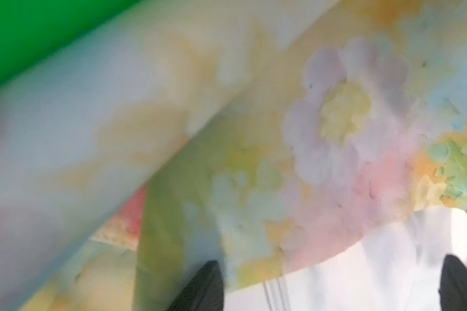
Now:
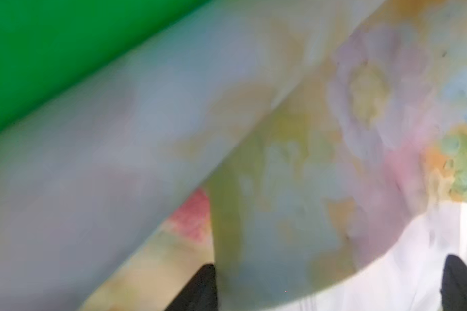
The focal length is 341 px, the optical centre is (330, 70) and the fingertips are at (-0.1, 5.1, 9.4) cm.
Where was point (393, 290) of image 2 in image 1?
[378, 308]
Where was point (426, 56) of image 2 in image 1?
[406, 67]
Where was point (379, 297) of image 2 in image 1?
out of view
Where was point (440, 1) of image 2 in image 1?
[414, 10]
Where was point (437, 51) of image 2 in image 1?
[417, 61]
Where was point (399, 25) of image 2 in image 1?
[375, 37]
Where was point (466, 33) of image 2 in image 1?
[445, 41]
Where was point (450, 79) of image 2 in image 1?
[433, 88]
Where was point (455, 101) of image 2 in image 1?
[440, 110]
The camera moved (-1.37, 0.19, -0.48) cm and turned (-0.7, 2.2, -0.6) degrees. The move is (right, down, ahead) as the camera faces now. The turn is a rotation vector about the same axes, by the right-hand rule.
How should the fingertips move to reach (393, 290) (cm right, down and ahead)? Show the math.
In image 1: (378, 308)
Lens distortion: small
With the camera's turn undone = (378, 308) rotated by (0.7, -2.2, 0.6) degrees = (362, 301)
Shift in x = 362 − 393 = -31 px
Pixels from centre = 362 − 330 = 32 px
Depth = (focal length × move right − pixels from centre × move ahead) ÷ shift = (341 × (-1.37) − 32 × (-0.48)) ÷ (-31) = (-467.17 − (-15.36)) ÷ (-31) = -451.81 ÷ (-31) = 14.6 cm
Right of the camera ≈ 2.7 cm
Down from the camera ≈ 8.8 cm
From the fingertips = (right, down, depth) − fingertips = (2.7, 8.8, 14.6) − (-0.1, 5.1, 9.4) = (2.8, 3.7, 5.2) cm
Between the fingers? no
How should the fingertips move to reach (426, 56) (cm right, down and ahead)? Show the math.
In image 1: (406, 67)
Lens distortion: small
With the camera's turn undone = (406, 67) rotated by (0.7, -2.2, 0.6) degrees = (392, 64)
Shift in x = 392 − 426 = -34 px
Pixels from centre = 392 − 330 = 62 px
Depth = (focal length × move right − pixels from centre × move ahead) ÷ shift = (341 × (-1.37) − 62 × (-0.48)) ÷ (-34) = (-467.17 − (-29.76)) ÷ (-34) = -437.41 ÷ (-34) = 12.9 cm
Right of the camera = (x − centre x) × depth ÷ focal length = (426 − 330) × 12.9 ÷ 341 = 3.6 cm
Down from the camera = (y − centre y) × depth ÷ focal length = (56 − 70) × 12.9 ÷ 341 = -0.5 cm
From the fingertips = (right, down, depth) − fingertips = (3.6, -0.5, 12.9) − (-0.1, 5.1, 9.4) = (3.7, -5.6, 3.5) cm
Between the fingers? no
